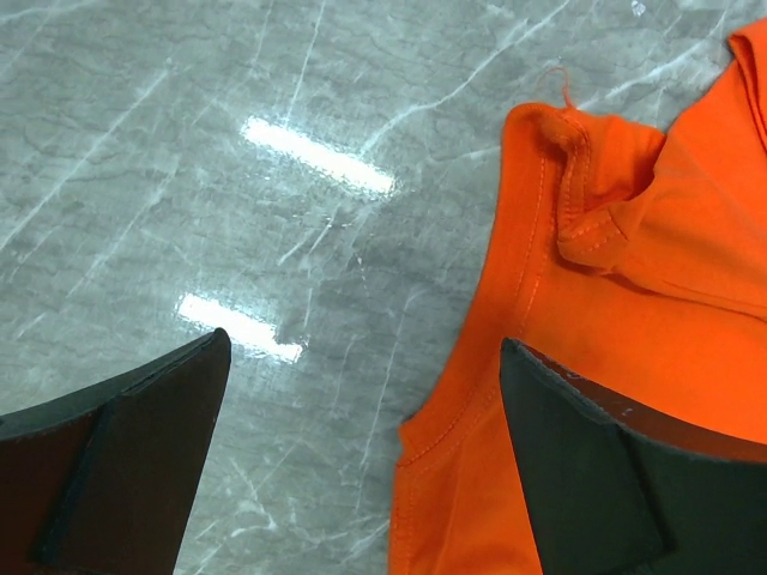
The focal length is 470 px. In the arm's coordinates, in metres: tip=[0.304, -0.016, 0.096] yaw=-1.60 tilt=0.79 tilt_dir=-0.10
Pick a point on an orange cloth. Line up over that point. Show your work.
Orange cloth: pixel (627, 262)
Going straight down, the gripper lands at: (358, 310)
Gap right in the picture ≈ 0.125 m
Gap up in the picture ≈ 0.026 m
Picture right, in the arm's axes = (cos(yaw), sin(yaw)) = (cos(-1.60), sin(-1.60)) = (-0.029, -1.000)
Picture up, in the arm's axes = (-sin(yaw), cos(yaw)) = (1.000, -0.029)
Move = gap right × picture right + gap up × picture up = 0.125 × (-0.029, -1.000) + 0.026 × (1.000, -0.029) = (0.022, -0.126) m
Goal = tip + move = (0.304, -0.016) + (0.022, -0.126) = (0.326, -0.142) m
Distance to move = √(0.022² + (-0.126)²) = 0.128 m
Lined up before the move (within 0.02 m)? 0.128 ≥ 0.02, so no
